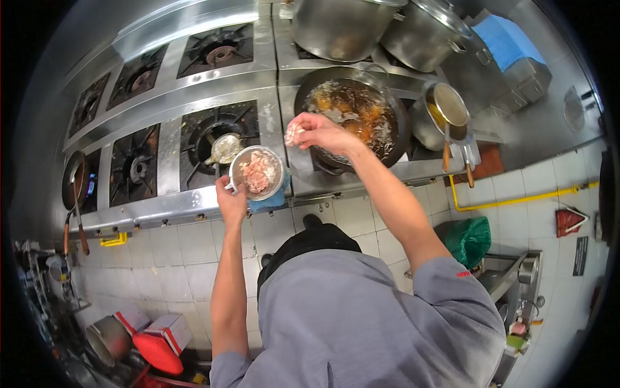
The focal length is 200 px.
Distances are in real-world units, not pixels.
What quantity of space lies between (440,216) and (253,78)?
178.6 cm

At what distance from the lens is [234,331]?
0.308 metres

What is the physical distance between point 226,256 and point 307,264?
0.591ft

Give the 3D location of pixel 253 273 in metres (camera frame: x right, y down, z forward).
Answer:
(-0.415, 0.555, 1.288)

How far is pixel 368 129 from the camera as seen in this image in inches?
24.40

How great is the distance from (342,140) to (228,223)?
313 mm

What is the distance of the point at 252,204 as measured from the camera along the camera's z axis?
583 millimetres

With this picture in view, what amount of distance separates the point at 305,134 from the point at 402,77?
2.134ft

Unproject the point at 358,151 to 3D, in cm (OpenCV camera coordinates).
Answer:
(9.2, -8.7, 38.1)

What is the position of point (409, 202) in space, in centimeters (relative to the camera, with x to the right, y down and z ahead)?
(18.6, 1.4, 34.9)

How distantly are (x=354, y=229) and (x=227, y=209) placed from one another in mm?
1160

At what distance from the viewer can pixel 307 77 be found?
0.562 metres

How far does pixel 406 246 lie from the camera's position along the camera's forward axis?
352mm

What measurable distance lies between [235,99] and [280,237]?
922 millimetres

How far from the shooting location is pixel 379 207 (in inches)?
15.31

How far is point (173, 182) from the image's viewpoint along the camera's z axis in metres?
0.558

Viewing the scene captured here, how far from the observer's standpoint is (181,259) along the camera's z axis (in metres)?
1.158

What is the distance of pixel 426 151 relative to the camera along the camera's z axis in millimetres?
733
